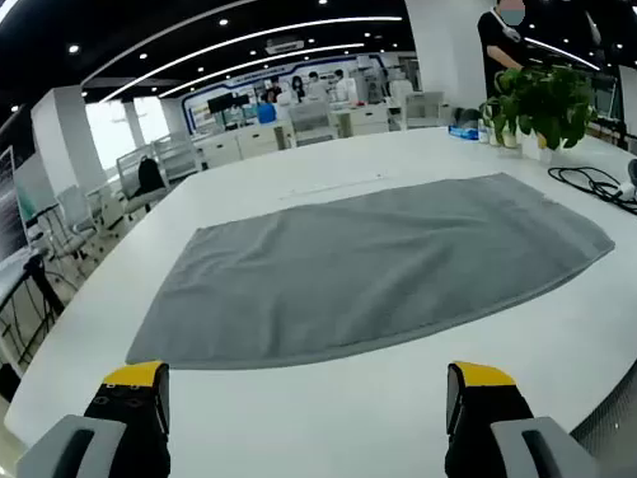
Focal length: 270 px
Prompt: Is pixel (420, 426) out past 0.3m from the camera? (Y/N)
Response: N

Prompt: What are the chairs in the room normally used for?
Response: Sitting on

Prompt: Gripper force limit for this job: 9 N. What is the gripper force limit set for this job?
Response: 9 N

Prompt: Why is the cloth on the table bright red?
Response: The cloth on the table is not red; it is grey.

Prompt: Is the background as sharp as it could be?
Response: No, the far part of the room looks soft and lacks fine detail.

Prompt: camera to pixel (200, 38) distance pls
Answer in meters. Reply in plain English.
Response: I'd estimate 3.71m.

